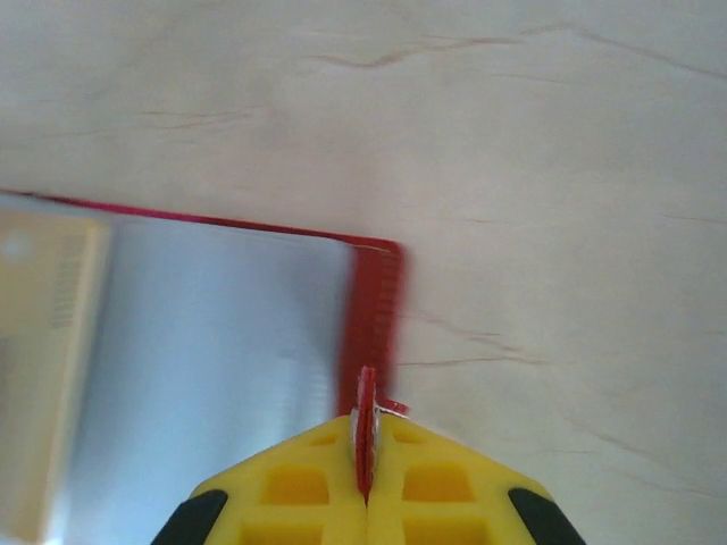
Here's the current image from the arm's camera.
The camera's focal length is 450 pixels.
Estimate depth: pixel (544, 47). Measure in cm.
11.5
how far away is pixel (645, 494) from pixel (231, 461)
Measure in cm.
10.4
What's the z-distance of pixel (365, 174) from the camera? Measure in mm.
121
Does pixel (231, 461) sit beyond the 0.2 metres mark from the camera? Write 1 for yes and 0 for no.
0
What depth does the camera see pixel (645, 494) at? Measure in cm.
10.4
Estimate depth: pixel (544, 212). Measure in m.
0.112
